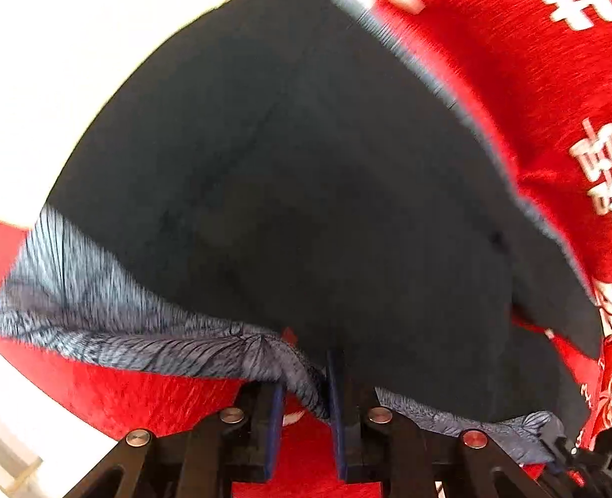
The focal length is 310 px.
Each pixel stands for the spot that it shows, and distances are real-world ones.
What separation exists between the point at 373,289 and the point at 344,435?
0.127 m

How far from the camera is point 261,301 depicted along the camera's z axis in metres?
0.162

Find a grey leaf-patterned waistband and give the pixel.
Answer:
(144, 335)

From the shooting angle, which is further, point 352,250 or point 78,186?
point 352,250

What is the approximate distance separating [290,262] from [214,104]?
0.102 m

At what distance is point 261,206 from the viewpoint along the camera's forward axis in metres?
0.168

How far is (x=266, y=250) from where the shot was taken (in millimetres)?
167

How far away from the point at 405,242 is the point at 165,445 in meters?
0.183

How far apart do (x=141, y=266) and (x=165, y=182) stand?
0.046 metres

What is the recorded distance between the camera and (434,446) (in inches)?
2.46

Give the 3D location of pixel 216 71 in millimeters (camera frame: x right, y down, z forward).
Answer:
(-54, -110, 159)

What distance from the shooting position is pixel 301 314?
0.551 ft

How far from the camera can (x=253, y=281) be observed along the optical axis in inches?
6.43

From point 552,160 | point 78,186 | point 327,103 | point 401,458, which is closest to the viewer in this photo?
point 401,458

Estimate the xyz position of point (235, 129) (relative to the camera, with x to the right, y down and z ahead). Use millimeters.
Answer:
(-40, -68, 161)

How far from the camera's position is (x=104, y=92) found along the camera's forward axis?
147 millimetres

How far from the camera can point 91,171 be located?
0.132 metres

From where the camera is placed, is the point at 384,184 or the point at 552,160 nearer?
the point at 384,184
